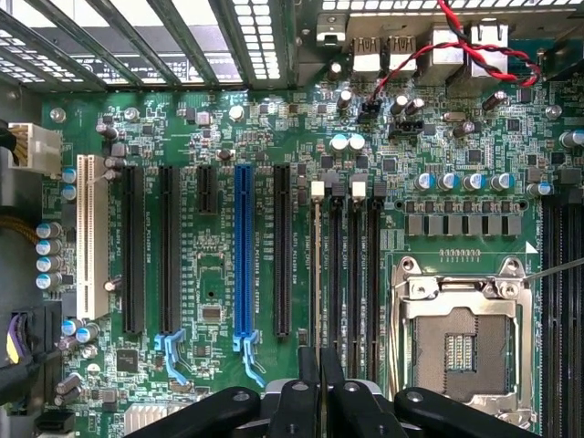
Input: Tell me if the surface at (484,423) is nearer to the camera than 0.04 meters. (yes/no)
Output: no
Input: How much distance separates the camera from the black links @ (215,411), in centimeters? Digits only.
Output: 9.6
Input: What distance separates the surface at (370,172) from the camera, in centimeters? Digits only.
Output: 19.6
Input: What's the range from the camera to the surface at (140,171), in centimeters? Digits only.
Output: 19.7
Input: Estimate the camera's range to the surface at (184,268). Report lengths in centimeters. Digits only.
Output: 19.8
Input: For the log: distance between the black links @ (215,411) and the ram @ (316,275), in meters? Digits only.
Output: 0.105
